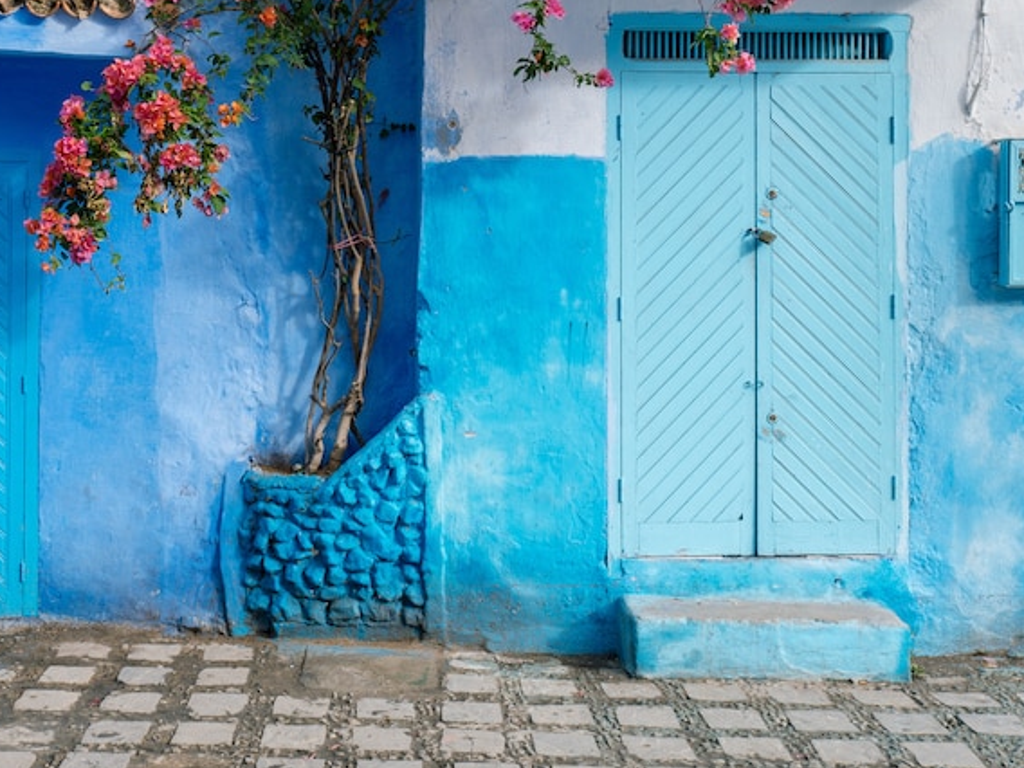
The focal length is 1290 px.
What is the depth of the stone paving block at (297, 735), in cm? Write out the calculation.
Edges: (262, 736), (325, 738)
Real span ≈ 25.0 cm
Span in the image = √((325 - 262)² + (738 - 736)²) = 63 px
Depth = focal length × real span / span in the image = 1290 × 25.0 / 63 = 511.9 cm
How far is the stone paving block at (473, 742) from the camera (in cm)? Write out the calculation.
Edges: (441, 740), (505, 743)
Real span ≈ 25.1 cm
Span in the image = √((505 - 441)² + (743 - 740)²) = 64 px
Depth = focal length × real span / span in the image = 1290 × 25.1 / 64 = 505.9 cm
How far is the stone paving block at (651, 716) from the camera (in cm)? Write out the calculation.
Edges: (616, 716), (677, 716)
Real span ≈ 24.9 cm
Span in the image = 677 - 616 = 61 px
Depth = focal length × real span / span in the image = 1290 × 24.9 / 61 = 526.6 cm
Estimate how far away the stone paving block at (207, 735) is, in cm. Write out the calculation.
Edges: (173, 733), (234, 733)
Real span ≈ 24.0 cm
Span in the image = 234 - 173 = 61 px
Depth = focal length × real span / span in the image = 1290 × 24.0 / 61 = 507.5 cm
